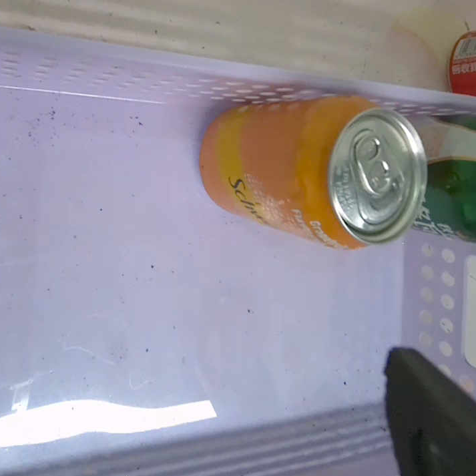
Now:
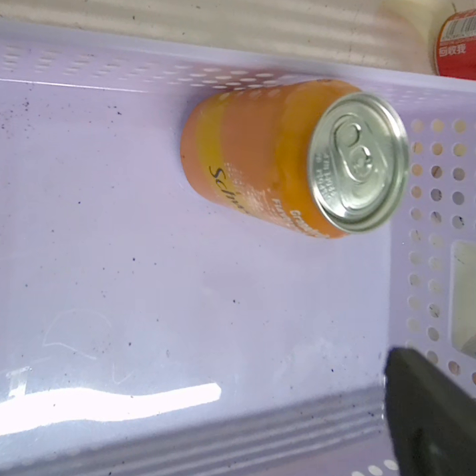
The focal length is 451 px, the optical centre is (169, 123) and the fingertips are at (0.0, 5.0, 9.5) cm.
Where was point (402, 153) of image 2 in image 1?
[419, 168]
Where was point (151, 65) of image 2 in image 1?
[176, 77]
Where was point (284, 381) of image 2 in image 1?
[297, 393]
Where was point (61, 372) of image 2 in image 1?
[80, 376]
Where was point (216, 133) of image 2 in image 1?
[236, 144]
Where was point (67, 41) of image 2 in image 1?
[97, 54]
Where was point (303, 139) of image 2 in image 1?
[324, 152]
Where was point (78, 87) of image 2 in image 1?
[102, 98]
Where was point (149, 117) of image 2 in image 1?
[170, 128]
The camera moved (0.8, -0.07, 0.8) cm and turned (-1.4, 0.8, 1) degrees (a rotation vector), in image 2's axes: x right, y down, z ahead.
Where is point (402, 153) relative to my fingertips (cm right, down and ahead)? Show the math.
Match in image 1: (419, 168)
Lens distortion: small
Corrected for the turn = (419, 168) rotated by (1.4, -0.8, -1) degrees = (411, 152)
Parallax in x = 411 - 402 = 9 px, too small to triangulate
Depth by eye ≈ 19.2 cm
Right of the camera = (x - centre x) × depth / focal length = (402 - 169) × 19.2 / 451 = 9.9 cm
Down from the camera = (y - centre y) × depth / focal length = (153 - 123) × 19.2 / 451 = 1.3 cm
From the fingertips = (right, down, depth) - fingertips = (9.9, 1.3, 19.2) - (0.0, 5.0, 9.5) = (9.9, -3.7, 9.7) cm
Between the fingers? no
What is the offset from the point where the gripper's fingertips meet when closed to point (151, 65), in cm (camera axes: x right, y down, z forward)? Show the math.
Match in image 1: (176, 77)
Lens distortion: small
Corrected for the turn = (176, 77) rotated by (1.4, -0.8, -1) degrees = (169, 66)
Parallax in x = 169 - 151 = 18 px
Pixels from centre = 169 - 169 = 0 px
Depth = (focal length × move right - pixels from centre × move ahead) / parallax = (451 × 0.8 - 0 × 0.8) / 18 = (360.8 - 0) / 18 = 360.8 / 18 = 20.0 cm
Right of the camera ≈ -0.8 cm
Down from the camera ≈ -2.4 cm
From the fingertips = (right, down, depth) - fingertips = (-0.8, -2.4, 20.0) - (0.0, 5.0, 9.5) = (-0.8, -7.4, 10.5) cm
Between the fingers? no
